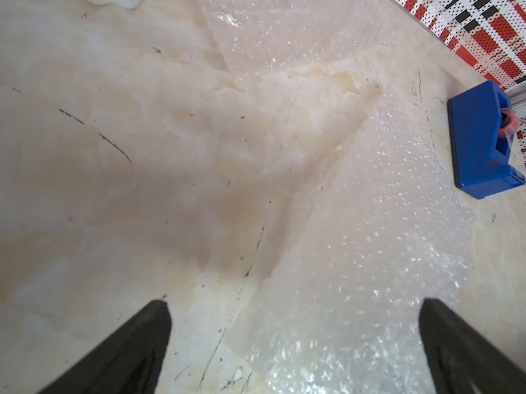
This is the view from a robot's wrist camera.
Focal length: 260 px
Straight-line range from the fingertips to the bubble wrap sheet seen at 267,26: twenty-four centimetres.
Compared with the fingertips, the blue dispenser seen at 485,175 sits off to the side by twenty-six centimetres right.
Moving straight along its axis, the tool tip reaches the level of the blue dispenser after twenty-five centimetres.
